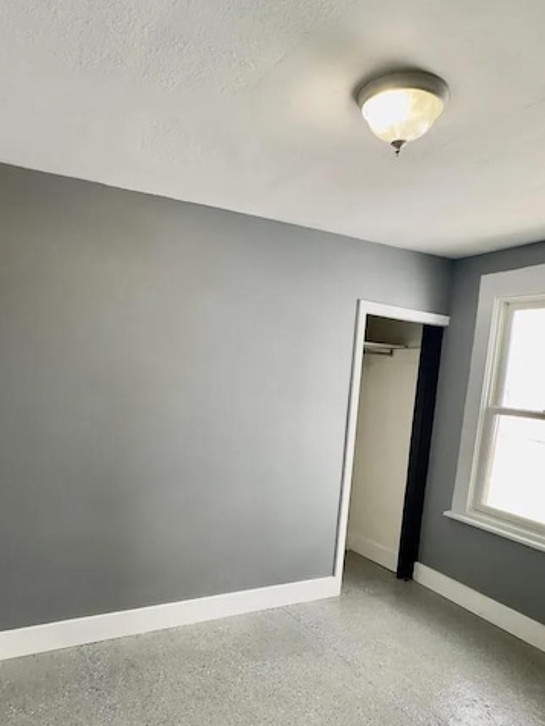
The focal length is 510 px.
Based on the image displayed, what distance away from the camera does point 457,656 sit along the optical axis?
2.62m

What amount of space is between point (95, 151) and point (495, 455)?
2.88m

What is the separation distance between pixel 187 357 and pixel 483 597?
2.48m

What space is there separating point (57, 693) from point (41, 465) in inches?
42.6

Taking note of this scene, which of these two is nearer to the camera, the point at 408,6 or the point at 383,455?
the point at 408,6

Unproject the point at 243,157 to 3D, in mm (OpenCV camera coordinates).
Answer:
(-119, -797, 2320)

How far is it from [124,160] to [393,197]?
124cm

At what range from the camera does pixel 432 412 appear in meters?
3.82

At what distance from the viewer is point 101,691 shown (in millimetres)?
2131

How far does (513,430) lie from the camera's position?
329cm

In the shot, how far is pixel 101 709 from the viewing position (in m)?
2.00

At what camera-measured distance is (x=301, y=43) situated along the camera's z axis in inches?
62.0

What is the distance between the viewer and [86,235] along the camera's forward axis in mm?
2663

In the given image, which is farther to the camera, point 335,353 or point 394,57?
point 335,353

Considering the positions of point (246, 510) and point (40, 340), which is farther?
point (246, 510)

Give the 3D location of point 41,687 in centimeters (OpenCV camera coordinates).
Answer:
(-108, 153, 214)

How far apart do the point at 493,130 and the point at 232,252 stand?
4.85ft

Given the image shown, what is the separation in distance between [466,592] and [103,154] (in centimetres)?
333

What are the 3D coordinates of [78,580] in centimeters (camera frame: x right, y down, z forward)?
(-104, 118, 255)

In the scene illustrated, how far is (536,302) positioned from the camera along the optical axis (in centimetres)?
328

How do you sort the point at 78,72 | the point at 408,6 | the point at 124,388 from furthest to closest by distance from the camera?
1. the point at 124,388
2. the point at 78,72
3. the point at 408,6

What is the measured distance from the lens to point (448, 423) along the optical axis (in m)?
3.68

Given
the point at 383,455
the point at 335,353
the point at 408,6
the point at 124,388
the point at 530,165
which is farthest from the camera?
the point at 383,455
